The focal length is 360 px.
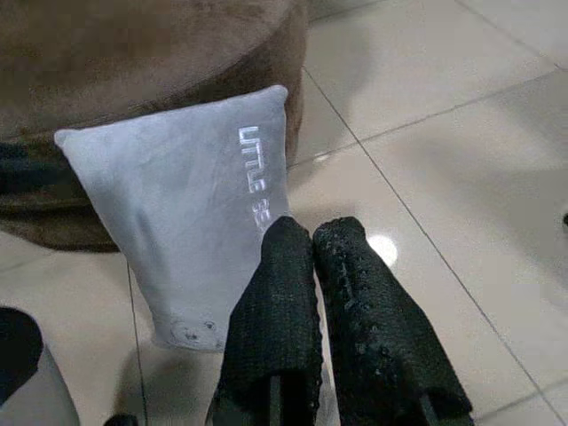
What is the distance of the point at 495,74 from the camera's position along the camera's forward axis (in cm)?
92.0

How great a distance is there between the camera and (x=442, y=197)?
2.451 ft

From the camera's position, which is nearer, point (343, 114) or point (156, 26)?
point (156, 26)

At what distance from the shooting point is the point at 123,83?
0.46m

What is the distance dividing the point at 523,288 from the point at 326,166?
1.473 feet

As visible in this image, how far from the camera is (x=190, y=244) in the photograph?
1.501 feet

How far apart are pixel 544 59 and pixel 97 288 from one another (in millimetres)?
1202

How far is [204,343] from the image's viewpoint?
574 millimetres

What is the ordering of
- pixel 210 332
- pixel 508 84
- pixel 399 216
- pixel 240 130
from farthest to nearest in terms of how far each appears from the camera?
pixel 508 84 → pixel 399 216 → pixel 210 332 → pixel 240 130

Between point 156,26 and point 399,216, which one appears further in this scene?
point 399,216

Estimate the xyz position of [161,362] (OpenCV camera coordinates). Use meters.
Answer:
(-0.209, 0.266, 0.627)

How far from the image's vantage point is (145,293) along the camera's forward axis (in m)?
0.52

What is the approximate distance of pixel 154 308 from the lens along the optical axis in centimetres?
53.9

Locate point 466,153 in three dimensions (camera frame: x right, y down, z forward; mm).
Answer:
(416, -128, 805)

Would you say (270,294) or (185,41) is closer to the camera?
(270,294)

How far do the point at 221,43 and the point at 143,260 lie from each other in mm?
312

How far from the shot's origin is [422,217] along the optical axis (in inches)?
28.57

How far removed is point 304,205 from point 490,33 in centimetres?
76.7

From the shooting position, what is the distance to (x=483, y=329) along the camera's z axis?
594 mm

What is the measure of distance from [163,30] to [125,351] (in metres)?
0.53

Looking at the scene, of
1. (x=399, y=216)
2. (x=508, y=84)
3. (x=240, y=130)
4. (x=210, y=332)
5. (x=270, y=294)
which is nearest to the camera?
(x=270, y=294)

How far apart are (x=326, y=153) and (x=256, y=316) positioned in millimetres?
810

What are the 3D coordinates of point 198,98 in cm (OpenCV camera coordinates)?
(-11.6, -15.6, 50.0)
